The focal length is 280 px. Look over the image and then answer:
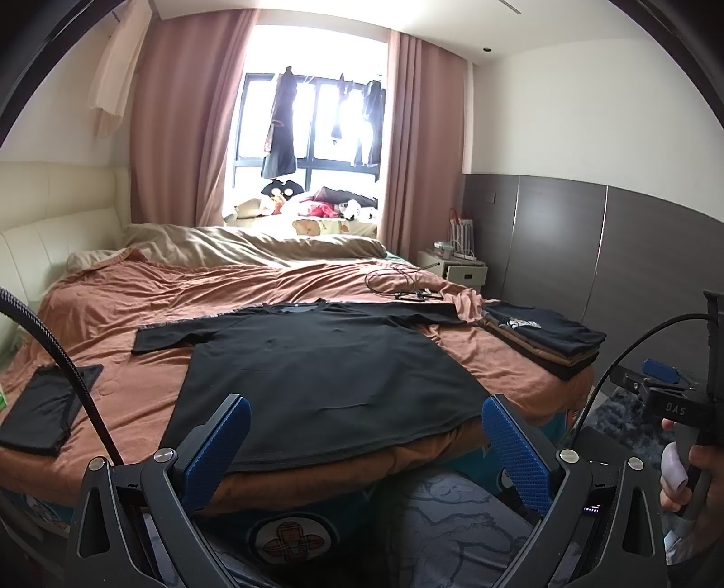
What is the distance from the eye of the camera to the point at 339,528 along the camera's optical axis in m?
0.376

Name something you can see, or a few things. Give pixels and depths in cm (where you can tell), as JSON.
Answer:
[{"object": "orange bedspread", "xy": [133, 322], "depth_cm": 63.8}, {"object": "rumpled beige duvet", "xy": [253, 244], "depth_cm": 136.3}, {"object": "single folded black garment", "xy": [45, 407]}, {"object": "black T-shirt", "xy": [317, 371], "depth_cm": 53.2}]

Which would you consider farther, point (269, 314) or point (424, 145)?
point (424, 145)

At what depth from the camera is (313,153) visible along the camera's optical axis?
215.2cm

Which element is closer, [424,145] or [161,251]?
[161,251]

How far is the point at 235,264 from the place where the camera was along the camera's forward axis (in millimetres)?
1136

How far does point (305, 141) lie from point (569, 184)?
2.098 meters

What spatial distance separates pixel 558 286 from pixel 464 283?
0.694 m

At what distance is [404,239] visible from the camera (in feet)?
6.722

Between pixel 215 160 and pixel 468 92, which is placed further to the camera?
pixel 468 92

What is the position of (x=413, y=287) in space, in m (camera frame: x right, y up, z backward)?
(0.201, 0.100, -1.106)

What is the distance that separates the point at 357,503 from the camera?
14.84 inches

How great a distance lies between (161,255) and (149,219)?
0.631 metres

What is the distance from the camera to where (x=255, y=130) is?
6.157ft

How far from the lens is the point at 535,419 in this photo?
19.26 inches

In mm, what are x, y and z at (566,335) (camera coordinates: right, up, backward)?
(558, -62, -615)

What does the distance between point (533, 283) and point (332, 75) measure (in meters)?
2.472

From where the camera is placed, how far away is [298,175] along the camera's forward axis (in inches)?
90.25
